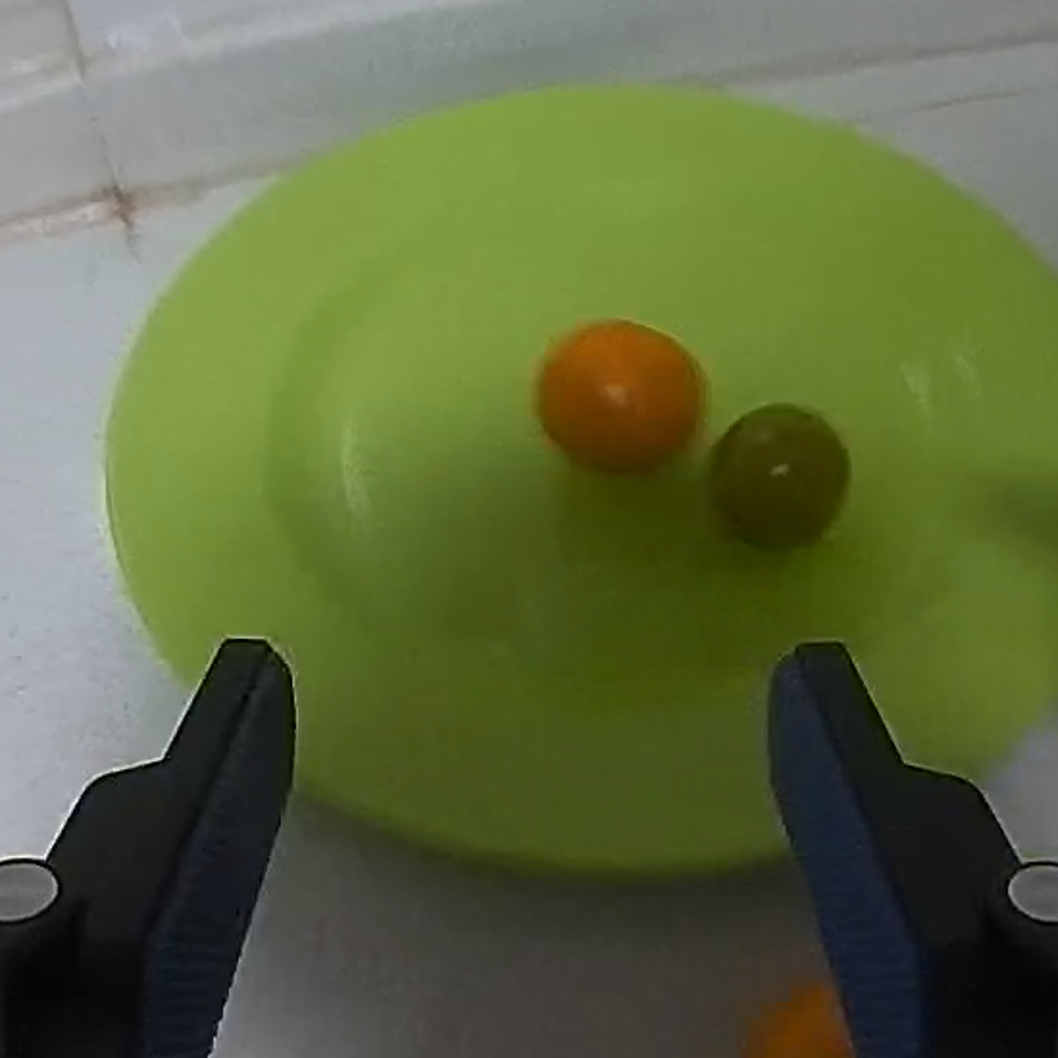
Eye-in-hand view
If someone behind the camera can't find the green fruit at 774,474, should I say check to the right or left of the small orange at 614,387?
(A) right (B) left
(A)
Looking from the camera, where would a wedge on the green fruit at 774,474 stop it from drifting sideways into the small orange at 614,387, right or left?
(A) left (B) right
(A)
